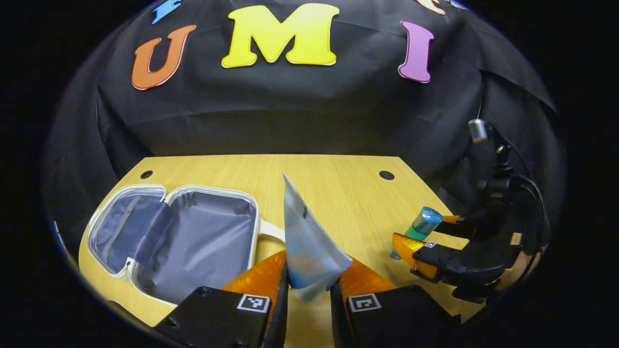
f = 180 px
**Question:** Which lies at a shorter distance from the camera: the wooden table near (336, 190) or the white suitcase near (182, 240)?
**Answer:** The white suitcase

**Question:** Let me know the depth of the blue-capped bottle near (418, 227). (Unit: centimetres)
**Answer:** Around 20.6cm

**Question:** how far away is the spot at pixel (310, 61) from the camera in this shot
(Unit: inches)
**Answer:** Around 16.2in

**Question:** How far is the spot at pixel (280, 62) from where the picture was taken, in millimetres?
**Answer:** Around 406mm

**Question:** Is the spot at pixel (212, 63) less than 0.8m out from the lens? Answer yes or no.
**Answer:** Yes

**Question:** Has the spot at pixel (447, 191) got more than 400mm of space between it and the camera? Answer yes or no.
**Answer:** Yes

